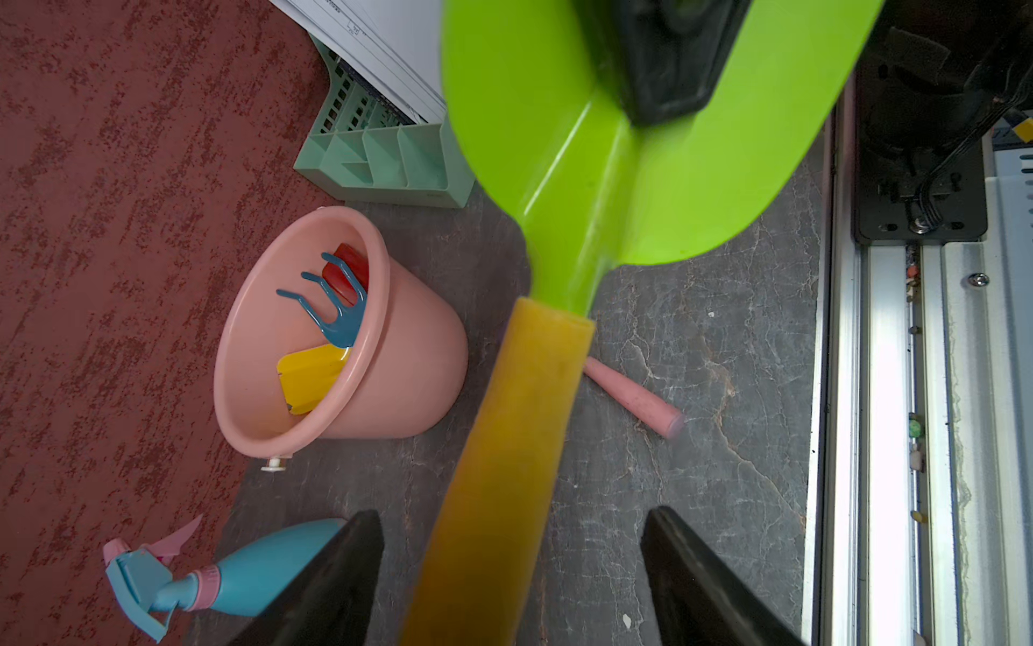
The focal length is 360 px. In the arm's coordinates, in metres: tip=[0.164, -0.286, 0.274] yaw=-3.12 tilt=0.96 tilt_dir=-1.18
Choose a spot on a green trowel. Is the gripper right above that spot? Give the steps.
Green trowel: pixel (539, 55)
Spot straight below the gripper: (512, 526)
Gap right in the picture ≈ 0.034 m
Gap up in the picture ≈ 0.073 m
Picture right, in the arm's axes = (cos(yaw), sin(yaw)) = (cos(-3.12), sin(-3.12)) = (-1.000, -0.022)
Picture up, in the arm's axes = (-sin(yaw), cos(yaw)) = (0.022, -1.000)
Move = gap right × picture right + gap up × picture up = 0.034 × (-1.000, -0.022) + 0.073 × (0.022, -1.000) = (-0.032, -0.074) m
Target = tip + move = (0.164, -0.286) + (-0.032, -0.074) = (0.132, -0.360) m
Distance to move = √((-0.032)² + (-0.074)²) = 0.081 m
Lined up (within 0.02 m)? 0.081 ≥ 0.02, so no
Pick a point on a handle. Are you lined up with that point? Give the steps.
Handle: pixel (486, 539)
Spot straight below the gripper: (512, 526)
Gap right in the picture ≈ 0.010 m (measured in the arm's xy plane; from this camera angle, the point appears left of the landing spot)
Gap up in the picture ≈ 0.001 m
Picture right, in the arm's axes = (cos(yaw), sin(yaw)) = (cos(-3.12), sin(-3.12)) = (-1.000, -0.022)
Picture up, in the arm's axes = (-sin(yaw), cos(yaw)) = (0.022, -1.000)
Move = gap right × picture right + gap up × picture up = 0.010 × (-1.000, -0.022) + 0.001 × (0.022, -1.000) = (-0.010, -0.001) m
Target = tip + move = (0.164, -0.286) + (-0.010, -0.001) = (0.154, -0.287) m
Distance to move = √((-0.010)² + (-0.001)²) = 0.010 m
Lined up (within 0.02 m)? 0.010 < 0.02, so yes
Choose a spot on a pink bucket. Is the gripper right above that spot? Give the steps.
Pink bucket: pixel (400, 382)
Spot straight below the gripper: (512, 526)
Gap right in the picture ≈ -0.189 m
Gap up in the picture ≈ 0.088 m
Picture right, in the arm's axes = (cos(yaw), sin(yaw)) = (cos(-3.12), sin(-3.12)) = (-1.000, -0.022)
Picture up, in the arm's axes = (-sin(yaw), cos(yaw)) = (0.022, -1.000)
Move = gap right × picture right + gap up × picture up = -0.189 × (-1.000, -0.022) + 0.088 × (0.022, -1.000) = (0.191, -0.084) m
Target = tip + move = (0.164, -0.286) + (0.191, -0.084) = (0.355, -0.370) m
Distance to move = √(0.191² + (-0.084)²) = 0.209 m
Lined up (within 0.02 m)? 0.209 ≥ 0.02, so no
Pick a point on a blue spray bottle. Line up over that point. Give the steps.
Blue spray bottle: pixel (234, 586)
Spot straight below the gripper: (512, 526)
Gap right in the picture ≈ -0.360 m
Gap up in the picture ≈ -0.073 m
Picture right, in the arm's axes = (cos(yaw), sin(yaw)) = (cos(-3.12), sin(-3.12)) = (-1.000, -0.022)
Picture up, in the arm's axes = (-sin(yaw), cos(yaw)) = (0.022, -1.000)
Move = gap right × picture right + gap up × picture up = -0.360 × (-1.000, -0.022) + (-0.073) × (0.022, -1.000) = (0.358, 0.081) m
Target = tip + move = (0.164, -0.286) + (0.358, 0.081) = (0.522, -0.205) m
Distance to move = √(0.358² + 0.081²) = 0.367 m
Lined up before moving (within 0.02 m)? 0.367 ≥ 0.02, so no
